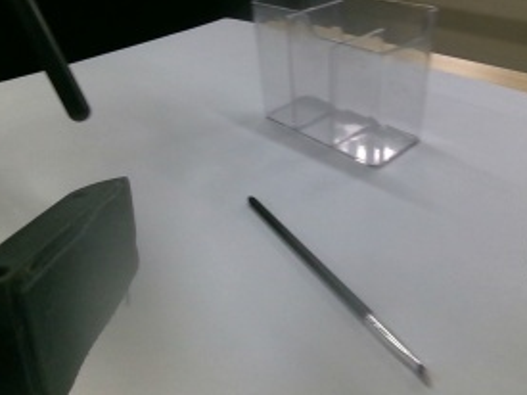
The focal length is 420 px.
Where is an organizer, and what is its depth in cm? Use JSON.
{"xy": [347, 73], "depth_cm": 27.3}
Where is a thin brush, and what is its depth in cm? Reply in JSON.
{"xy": [332, 284], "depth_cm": 21.1}
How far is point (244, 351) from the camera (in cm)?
18.5
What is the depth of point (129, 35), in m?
0.912
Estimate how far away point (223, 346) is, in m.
0.188
